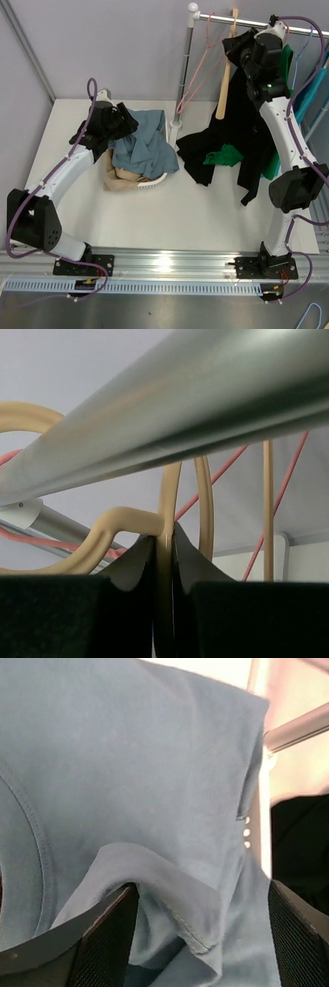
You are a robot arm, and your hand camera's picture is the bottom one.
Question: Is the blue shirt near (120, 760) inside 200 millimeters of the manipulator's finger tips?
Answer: yes

